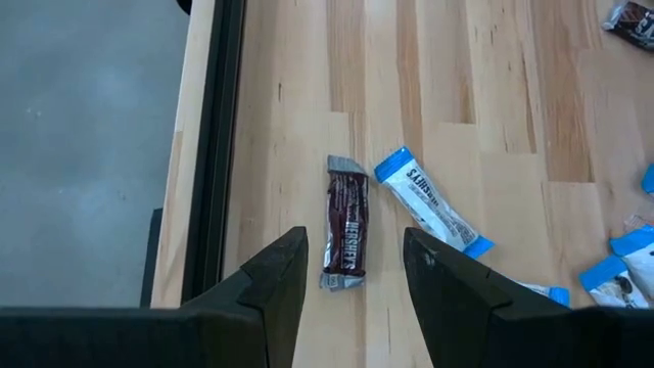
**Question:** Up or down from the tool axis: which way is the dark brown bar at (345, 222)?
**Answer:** Down.

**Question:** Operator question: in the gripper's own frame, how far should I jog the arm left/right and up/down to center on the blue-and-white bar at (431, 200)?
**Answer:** 0.058 m right / 0.029 m down.

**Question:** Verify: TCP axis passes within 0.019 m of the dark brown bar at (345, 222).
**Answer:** No.

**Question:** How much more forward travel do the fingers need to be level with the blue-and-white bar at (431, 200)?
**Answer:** About 0.108 m.

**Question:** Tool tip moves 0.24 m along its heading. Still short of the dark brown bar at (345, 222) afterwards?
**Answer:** No.

